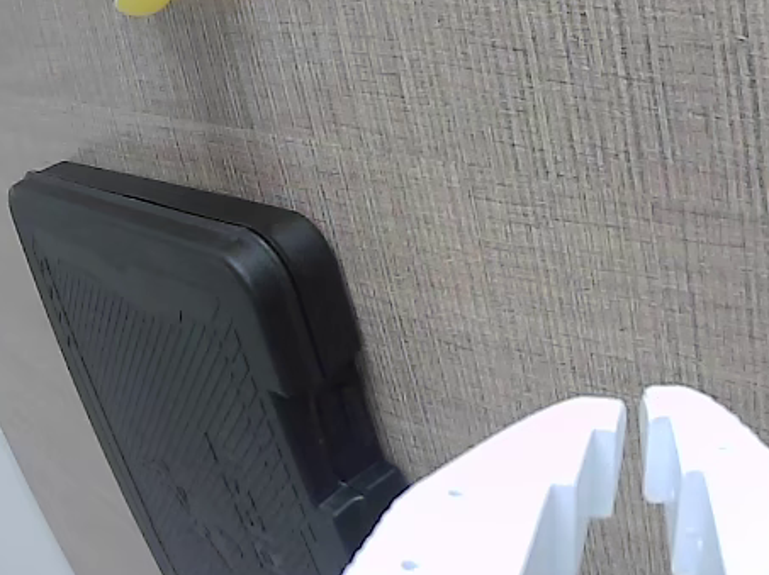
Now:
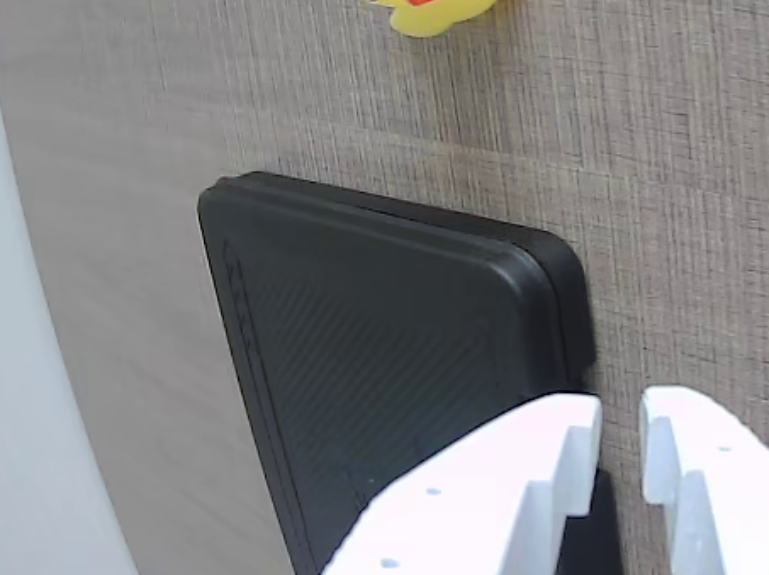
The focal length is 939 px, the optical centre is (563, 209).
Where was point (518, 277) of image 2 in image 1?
[249, 266]
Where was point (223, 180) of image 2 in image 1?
[28, 175]
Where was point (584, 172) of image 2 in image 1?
[317, 144]
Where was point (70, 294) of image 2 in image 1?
out of view
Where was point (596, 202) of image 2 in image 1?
[329, 176]
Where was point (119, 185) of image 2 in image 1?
out of view
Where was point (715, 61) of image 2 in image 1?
[415, 10]
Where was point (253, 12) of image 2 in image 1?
[44, 4]
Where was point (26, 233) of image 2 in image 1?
out of view
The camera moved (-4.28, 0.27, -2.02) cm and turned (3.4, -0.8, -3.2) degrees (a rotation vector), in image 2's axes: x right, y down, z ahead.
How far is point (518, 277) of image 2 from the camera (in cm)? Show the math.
Same point in image 1: (249, 266)
Lens distortion: too large to triangulate
Estimated depth ≈ 16.6 cm
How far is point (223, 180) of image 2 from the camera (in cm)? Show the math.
Same point in image 1: (28, 175)
Lens distortion: too large to triangulate
Estimated depth ≈ 21.1 cm
